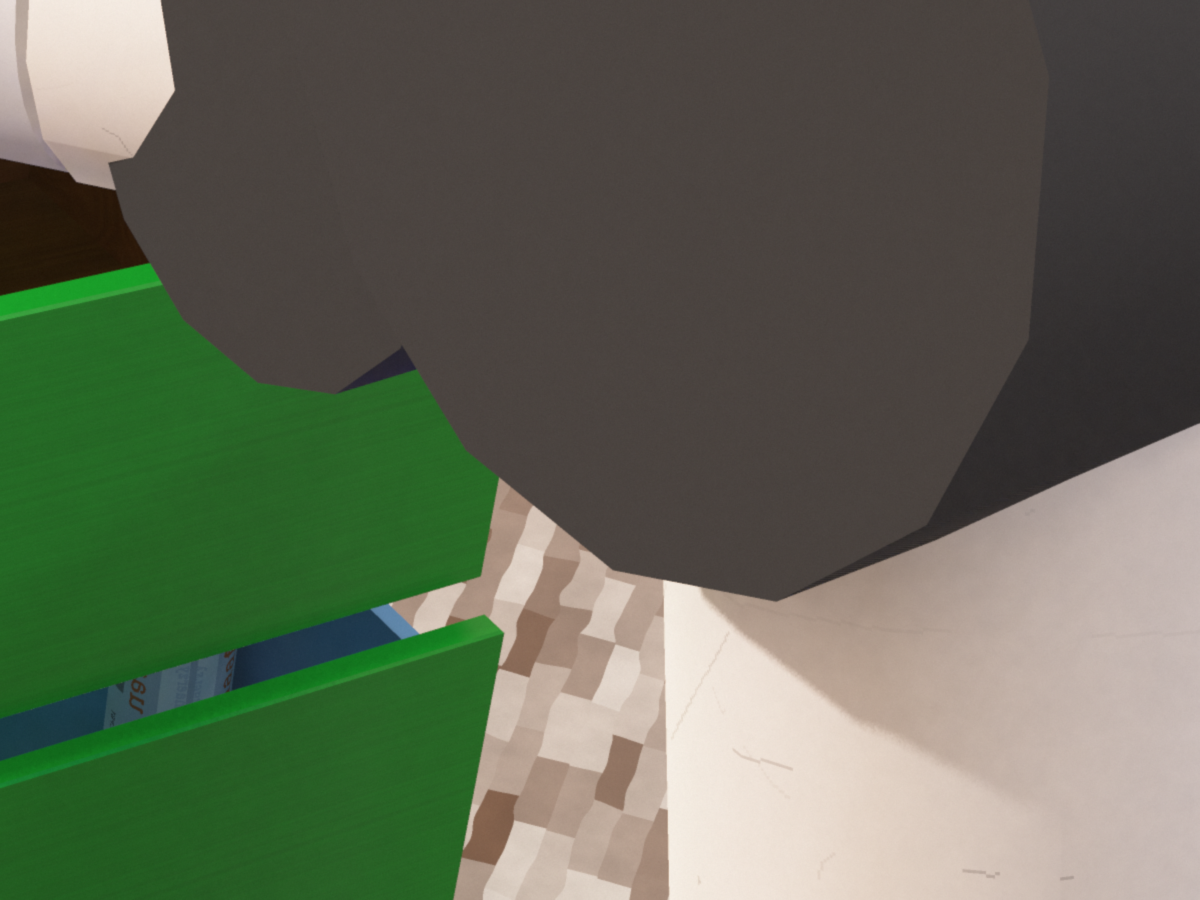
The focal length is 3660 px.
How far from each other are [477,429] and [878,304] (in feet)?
0.186

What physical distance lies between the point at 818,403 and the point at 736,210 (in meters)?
0.018

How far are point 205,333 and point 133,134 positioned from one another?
35mm

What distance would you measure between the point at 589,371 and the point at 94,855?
35.93 inches

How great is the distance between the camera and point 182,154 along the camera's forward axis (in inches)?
23.81

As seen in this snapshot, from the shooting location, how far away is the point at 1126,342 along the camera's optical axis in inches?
11.64

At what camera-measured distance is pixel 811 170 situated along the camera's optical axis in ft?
0.973

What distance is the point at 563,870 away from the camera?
196.5cm

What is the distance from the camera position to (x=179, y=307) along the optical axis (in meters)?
0.617

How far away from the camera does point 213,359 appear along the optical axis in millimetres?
1147

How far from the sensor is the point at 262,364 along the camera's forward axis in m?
0.603

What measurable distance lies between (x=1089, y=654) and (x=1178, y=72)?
6.4cm

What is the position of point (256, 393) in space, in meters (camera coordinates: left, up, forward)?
(0.110, 0.018, 1.167)

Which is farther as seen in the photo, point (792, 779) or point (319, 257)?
point (319, 257)

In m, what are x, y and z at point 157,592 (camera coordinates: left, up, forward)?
(0.144, -0.046, 1.188)

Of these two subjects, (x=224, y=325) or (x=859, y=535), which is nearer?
(x=859, y=535)

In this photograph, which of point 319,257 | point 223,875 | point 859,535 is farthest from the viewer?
point 223,875

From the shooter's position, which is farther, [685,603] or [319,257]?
[319,257]

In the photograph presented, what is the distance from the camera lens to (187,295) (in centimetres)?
61.4

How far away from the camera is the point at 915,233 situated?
289 millimetres

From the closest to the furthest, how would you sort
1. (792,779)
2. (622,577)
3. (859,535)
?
(859,535) < (792,779) < (622,577)

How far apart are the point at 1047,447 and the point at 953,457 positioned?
1.2 centimetres

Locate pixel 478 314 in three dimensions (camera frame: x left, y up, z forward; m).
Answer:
(0.011, 0.012, 0.335)
